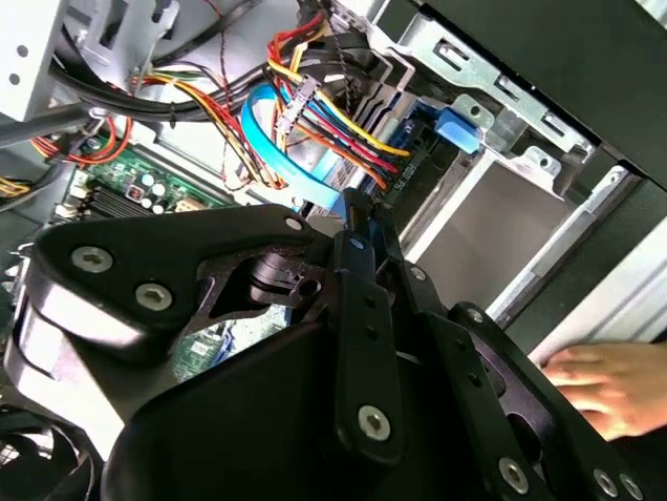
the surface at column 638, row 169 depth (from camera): 14.8 centimeters
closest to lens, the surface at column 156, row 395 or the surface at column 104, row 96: The surface at column 156, row 395
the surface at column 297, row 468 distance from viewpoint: 6.1 centimeters
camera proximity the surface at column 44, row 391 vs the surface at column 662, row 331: The surface at column 44, row 391
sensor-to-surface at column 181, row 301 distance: 7.2 centimeters
